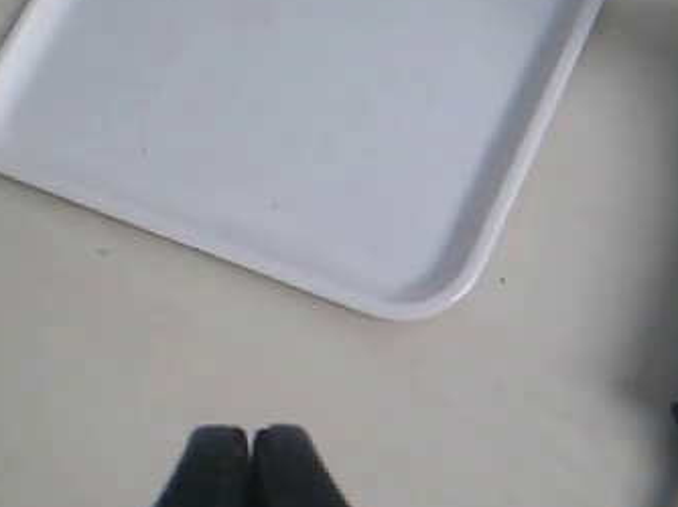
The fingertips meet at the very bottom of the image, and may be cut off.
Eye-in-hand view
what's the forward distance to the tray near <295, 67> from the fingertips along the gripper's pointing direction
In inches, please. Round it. about 13 in
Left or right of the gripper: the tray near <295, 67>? right
